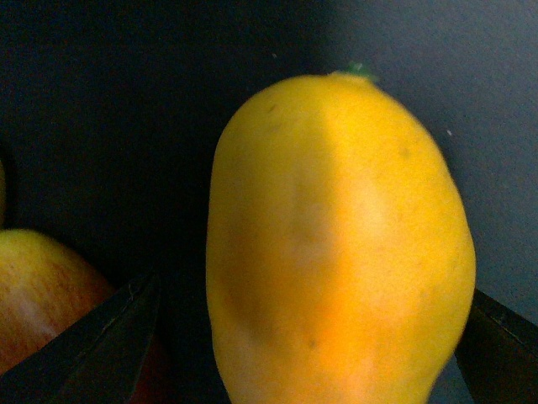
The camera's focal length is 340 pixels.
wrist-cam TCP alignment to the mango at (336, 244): Right by 0.4 cm, then up by 3.4 cm
